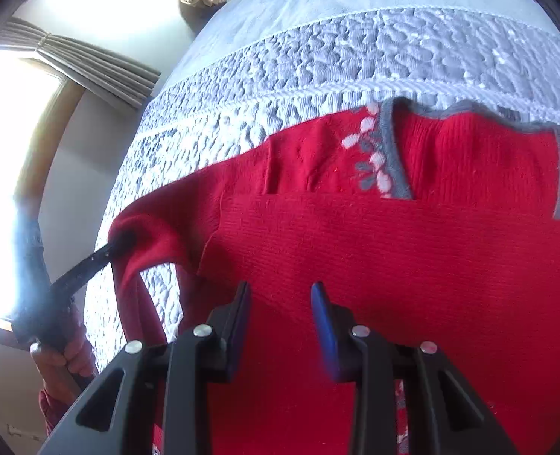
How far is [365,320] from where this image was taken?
0.124 m

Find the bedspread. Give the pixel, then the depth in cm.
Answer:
[316,67], 20.8 cm

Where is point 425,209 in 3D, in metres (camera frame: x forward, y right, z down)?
(0.120, 0.088, -0.011)

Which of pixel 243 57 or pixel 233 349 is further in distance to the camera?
pixel 243 57

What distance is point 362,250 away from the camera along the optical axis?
136 mm

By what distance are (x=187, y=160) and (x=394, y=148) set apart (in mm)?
262

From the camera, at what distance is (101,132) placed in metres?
0.813

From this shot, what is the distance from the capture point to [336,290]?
138 millimetres

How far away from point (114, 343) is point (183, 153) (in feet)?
1.187

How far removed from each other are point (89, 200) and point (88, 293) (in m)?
0.661

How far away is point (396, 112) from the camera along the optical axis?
14.1 cm

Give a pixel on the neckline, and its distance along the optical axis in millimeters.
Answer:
(391, 150), 143 millimeters

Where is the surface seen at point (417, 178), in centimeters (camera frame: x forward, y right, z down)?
(12.9, 9.0, -3.2)

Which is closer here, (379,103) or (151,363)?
(151,363)

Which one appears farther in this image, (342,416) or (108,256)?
(108,256)

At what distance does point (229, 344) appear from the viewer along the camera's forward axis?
0.075 meters

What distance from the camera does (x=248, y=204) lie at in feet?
0.638

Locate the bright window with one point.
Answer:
(3,173)

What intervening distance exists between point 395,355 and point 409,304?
0.053m

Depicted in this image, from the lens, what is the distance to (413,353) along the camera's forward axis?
0.067 metres

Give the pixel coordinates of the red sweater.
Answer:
(391, 267)
